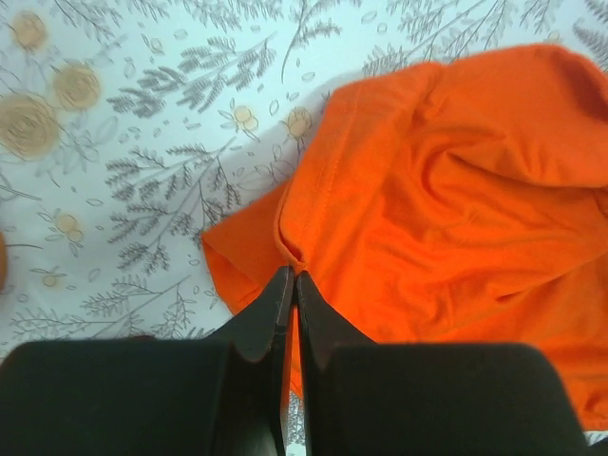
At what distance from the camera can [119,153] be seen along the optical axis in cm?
24.2

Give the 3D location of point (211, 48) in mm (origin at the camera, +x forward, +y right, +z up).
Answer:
(236, -54, 117)

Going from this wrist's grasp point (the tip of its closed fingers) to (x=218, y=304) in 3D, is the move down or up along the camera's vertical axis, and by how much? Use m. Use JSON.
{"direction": "down", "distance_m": 0.035}

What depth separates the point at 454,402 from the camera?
0.030m

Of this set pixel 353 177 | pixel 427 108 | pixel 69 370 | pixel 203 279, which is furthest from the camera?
pixel 203 279

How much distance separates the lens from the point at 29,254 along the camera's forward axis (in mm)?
248

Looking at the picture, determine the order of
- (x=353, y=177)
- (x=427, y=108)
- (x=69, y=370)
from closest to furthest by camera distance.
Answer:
1. (x=69, y=370)
2. (x=353, y=177)
3. (x=427, y=108)

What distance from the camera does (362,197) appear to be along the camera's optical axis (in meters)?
0.227

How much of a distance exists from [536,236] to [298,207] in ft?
0.664

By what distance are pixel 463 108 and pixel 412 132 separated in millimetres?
38

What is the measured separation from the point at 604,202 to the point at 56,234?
15.66 inches

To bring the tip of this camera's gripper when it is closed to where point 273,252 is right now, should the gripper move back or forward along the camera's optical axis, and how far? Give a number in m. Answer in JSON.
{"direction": "forward", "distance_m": 0.074}

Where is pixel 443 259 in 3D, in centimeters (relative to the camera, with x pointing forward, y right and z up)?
(27.7, 10.9, -2.1)

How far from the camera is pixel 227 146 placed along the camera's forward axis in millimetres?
250

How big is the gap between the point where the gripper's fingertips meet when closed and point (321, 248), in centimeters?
7.2

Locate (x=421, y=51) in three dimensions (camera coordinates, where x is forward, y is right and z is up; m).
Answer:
(0.253, 0.086, 0.123)

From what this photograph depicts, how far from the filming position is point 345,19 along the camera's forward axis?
0.243m

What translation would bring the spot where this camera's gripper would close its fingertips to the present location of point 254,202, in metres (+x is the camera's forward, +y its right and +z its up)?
(0.104, -0.027, 0.037)

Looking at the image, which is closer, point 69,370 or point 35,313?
point 69,370

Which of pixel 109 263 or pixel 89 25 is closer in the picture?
pixel 89 25

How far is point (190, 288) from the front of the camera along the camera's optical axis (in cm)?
26.7

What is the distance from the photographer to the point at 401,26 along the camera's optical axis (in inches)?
9.78

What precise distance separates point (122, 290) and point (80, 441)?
0.257 m

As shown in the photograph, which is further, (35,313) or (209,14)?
(35,313)

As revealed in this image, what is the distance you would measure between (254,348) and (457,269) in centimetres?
24.5

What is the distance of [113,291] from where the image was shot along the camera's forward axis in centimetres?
26.1

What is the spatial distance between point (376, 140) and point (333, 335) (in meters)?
0.165
